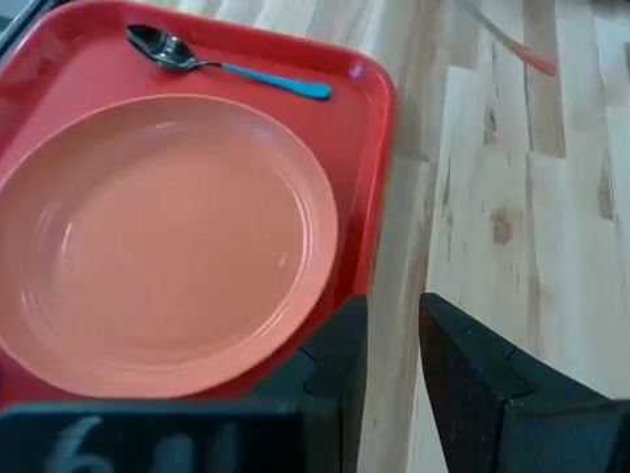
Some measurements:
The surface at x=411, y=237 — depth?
About 14.3in.
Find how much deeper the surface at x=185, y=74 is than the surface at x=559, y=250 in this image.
My estimate is 3.1in.
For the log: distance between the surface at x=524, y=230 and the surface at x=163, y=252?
Looks like 12.2in.
